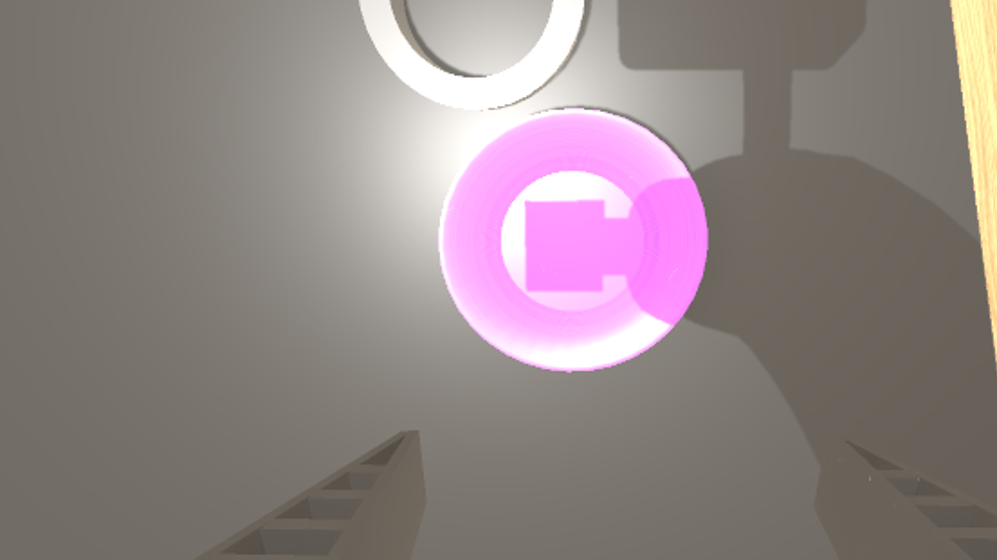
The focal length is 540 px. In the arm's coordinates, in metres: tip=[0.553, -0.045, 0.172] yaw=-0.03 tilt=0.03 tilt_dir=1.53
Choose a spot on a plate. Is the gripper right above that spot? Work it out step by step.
Plate: at (572, 240)
Where the gripper would land: (587, 247)
Error right in the image ≈ -0.008 m
Error up in the image ≈ 0.004 m
Image right, in the arm's axes = (cos(yaw), sin(yaw)) = (cos(-0.03), sin(-0.03)) = (1.000, -0.030)
Image up, in the arm's axes = (-sin(yaw), cos(yaw)) = (0.030, 1.000)
Move = error right × image right + error up × image up = -0.008 × (1.000, -0.030) + 0.004 × (0.030, 1.000) = (-0.008, 0.004) m
Target = tip + move = (0.553, -0.045) + (-0.008, 0.004) = (0.545, -0.041) m
Distance to move = √((-0.008)² + 0.004²) = 0.009 m
Lined up (within 0.02 m)? 0.009 < 0.02, so yes
